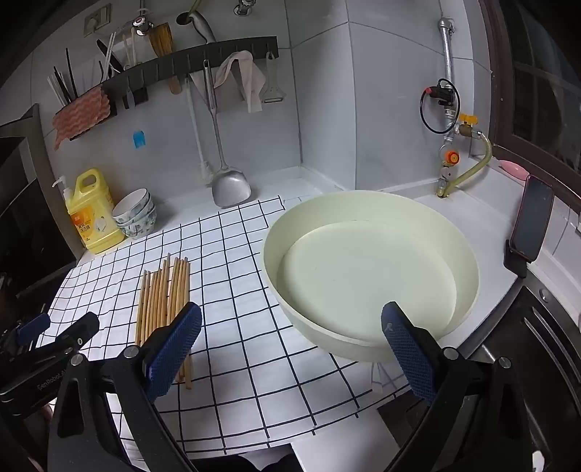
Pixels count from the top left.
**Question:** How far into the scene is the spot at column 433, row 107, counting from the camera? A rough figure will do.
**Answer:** Roughly 37 centimeters.

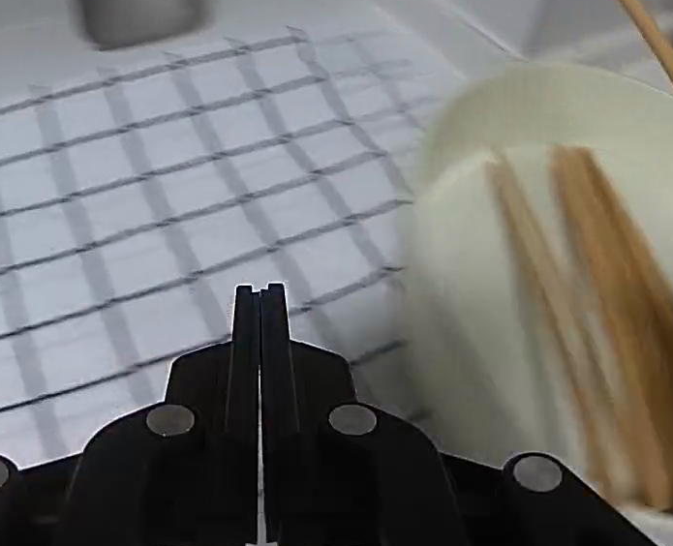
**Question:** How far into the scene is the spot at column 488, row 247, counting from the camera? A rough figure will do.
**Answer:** Roughly 31 centimeters.

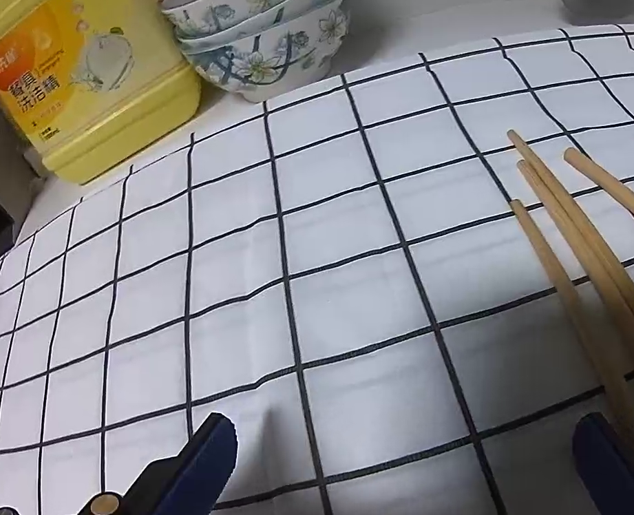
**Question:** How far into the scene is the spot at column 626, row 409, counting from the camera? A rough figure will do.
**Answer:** Roughly 9 centimeters.

